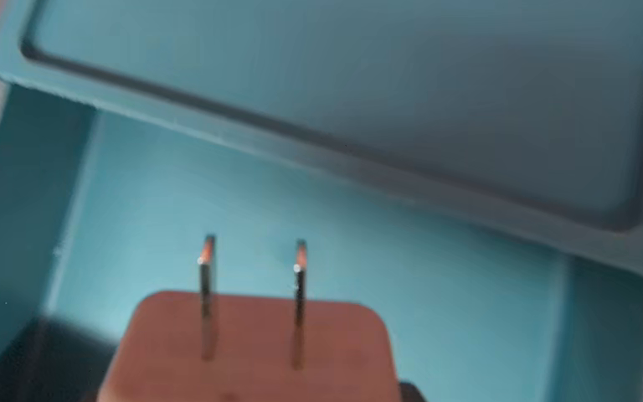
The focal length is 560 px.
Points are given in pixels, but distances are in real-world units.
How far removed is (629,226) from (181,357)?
0.103 metres

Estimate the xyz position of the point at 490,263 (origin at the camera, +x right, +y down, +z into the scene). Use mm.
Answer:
(55, 17, 204)

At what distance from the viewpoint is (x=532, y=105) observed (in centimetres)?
14.0

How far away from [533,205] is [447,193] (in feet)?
0.062

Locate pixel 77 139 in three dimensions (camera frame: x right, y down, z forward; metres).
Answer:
(-0.094, -0.022, 0.204)

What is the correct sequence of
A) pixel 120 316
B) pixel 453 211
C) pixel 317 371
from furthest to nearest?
pixel 120 316
pixel 453 211
pixel 317 371

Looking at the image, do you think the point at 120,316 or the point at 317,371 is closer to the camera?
the point at 317,371

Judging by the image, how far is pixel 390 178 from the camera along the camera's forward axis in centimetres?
14.0

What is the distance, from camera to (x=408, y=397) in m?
0.096

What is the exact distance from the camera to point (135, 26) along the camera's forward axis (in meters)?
0.148

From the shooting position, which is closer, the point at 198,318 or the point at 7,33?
the point at 198,318

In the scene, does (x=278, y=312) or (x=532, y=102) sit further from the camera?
(x=532, y=102)

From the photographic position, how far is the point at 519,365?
0.202 m

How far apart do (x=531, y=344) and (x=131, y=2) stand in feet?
0.527

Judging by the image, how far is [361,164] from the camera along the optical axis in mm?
141

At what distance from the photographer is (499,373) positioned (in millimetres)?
203

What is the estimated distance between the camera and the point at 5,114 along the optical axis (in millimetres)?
160

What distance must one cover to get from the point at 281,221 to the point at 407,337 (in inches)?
2.18

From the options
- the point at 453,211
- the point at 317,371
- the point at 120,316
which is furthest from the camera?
the point at 120,316

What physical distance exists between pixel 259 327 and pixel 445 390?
0.137 meters

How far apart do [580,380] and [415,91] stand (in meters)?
0.093

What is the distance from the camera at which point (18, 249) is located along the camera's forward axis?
189 mm

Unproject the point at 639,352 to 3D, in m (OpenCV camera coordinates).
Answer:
(0.071, 0.030, 0.147)
